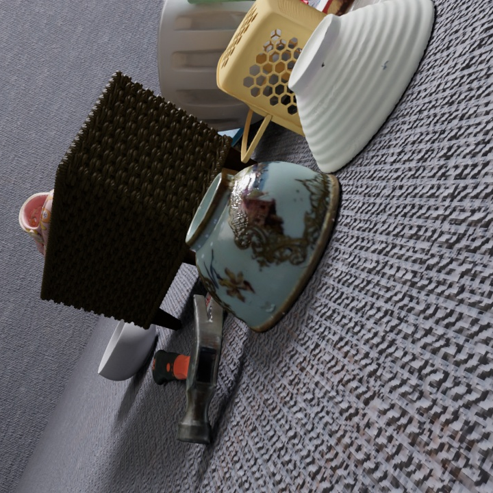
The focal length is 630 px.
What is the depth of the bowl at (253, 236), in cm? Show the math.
Endpoints: (332, 174), (253, 330)
Actual size ≈ 15.8 cm
Size in pixels = sqrt((332 - 253)^2 + (330 - 174)^2) = 175 px
Distance = focal length * actual size / size in pixels = 630 * 15.8 / 175 = 56.9 cm
